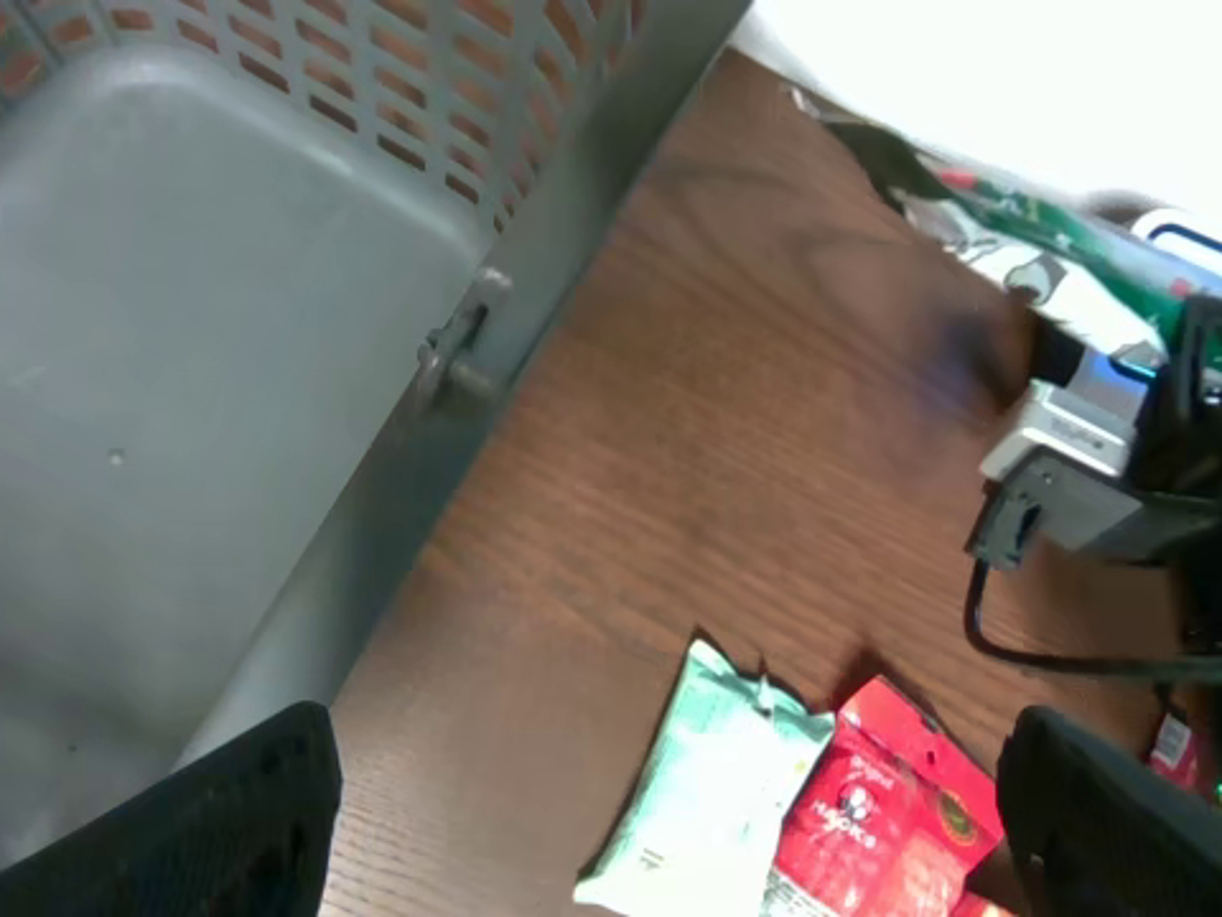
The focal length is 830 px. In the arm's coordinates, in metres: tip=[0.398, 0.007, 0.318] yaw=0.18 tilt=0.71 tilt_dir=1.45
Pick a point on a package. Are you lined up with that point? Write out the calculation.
Package: at (683, 867)
Spot straight below the gripper: (490, 663)
Gap right in the image ≈ 0.090 m
Gap up in the image ≈ -0.091 m
Image right, in the arm's axes = (cos(yaw), sin(yaw)) = (cos(0.18), sin(0.18)) = (0.984, 0.179)
Image up, in the arm's axes = (-sin(yaw), cos(yaw)) = (-0.179, 0.984)
Move = gap right × image right + gap up × image up = 0.090 × (0.984, 0.179) + (-0.091) × (-0.179, 0.984) = (0.105, -0.073) m
Target = tip + move = (0.398, 0.007) + (0.105, -0.073) = (0.503, -0.066) m
Distance to move = √(0.105² + (-0.073)²) = 0.128 m
Lined up (within 0.02 m)? 0.128 ≥ 0.02, so no
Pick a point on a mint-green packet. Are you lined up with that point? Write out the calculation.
Mint-green packet: at (1151, 278)
Spot straight below the gripper: (490, 663)
Gap right in the image ≈ 0.247 m
Gap up in the image ≈ 0.158 m
Image right, in the arm's axes = (cos(yaw), sin(yaw)) = (cos(0.18), sin(0.18)) = (0.984, 0.179)
Image up, in the arm's axes = (-sin(yaw), cos(yaw)) = (-0.179, 0.984)
Move = gap right × image right + gap up × image up = 0.247 × (0.984, 0.179) + 0.158 × (-0.179, 0.984) = (0.215, 0.200) m
Target = tip + move = (0.398, 0.007) + (0.215, 0.200) = (0.613, 0.207) m
Distance to move = √(0.215² + 0.200²) = 0.294 m
Lined up (within 0.02 m)? 0.294 ≥ 0.02, so no
